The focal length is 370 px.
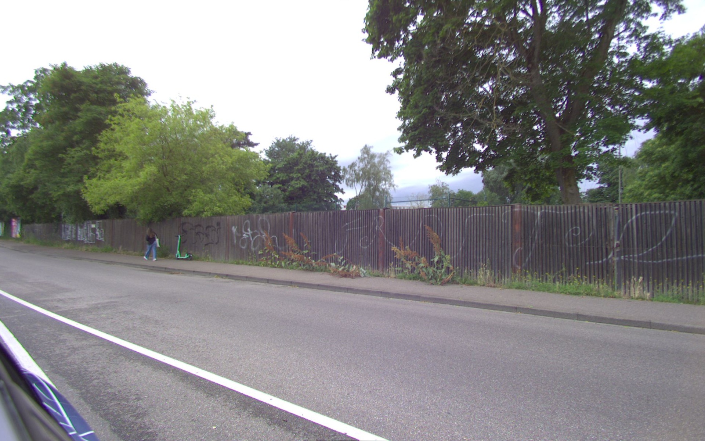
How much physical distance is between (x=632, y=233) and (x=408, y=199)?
8.94 m

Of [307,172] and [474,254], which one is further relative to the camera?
[307,172]

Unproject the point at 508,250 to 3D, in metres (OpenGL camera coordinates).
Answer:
(4.13, -0.79, -9.39)

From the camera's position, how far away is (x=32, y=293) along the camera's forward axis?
8818mm

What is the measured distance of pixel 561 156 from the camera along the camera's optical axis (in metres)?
15.2

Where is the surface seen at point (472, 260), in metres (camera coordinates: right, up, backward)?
(3.40, -1.09, -9.92)

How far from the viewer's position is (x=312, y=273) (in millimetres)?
12073

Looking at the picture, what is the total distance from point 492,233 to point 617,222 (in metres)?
2.64

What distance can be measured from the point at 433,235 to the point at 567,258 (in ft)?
10.5

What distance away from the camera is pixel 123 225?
22.5 metres

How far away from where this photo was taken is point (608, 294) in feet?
25.6

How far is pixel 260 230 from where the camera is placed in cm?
1499

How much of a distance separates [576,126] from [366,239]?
1023 cm

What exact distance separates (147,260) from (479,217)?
15.3 meters

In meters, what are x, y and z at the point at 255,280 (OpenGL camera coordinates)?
(-2.85, -1.84, -11.41)

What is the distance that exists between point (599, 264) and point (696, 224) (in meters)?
1.83

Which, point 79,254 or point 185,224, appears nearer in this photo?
point 185,224

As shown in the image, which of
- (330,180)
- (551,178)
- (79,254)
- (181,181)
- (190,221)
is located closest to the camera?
(190,221)

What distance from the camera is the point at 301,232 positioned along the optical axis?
1361 centimetres

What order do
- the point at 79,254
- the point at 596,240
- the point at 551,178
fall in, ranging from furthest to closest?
the point at 79,254 → the point at 551,178 → the point at 596,240

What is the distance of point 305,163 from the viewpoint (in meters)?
66.5

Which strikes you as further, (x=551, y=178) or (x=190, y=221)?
(x=551, y=178)

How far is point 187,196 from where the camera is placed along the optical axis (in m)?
18.0
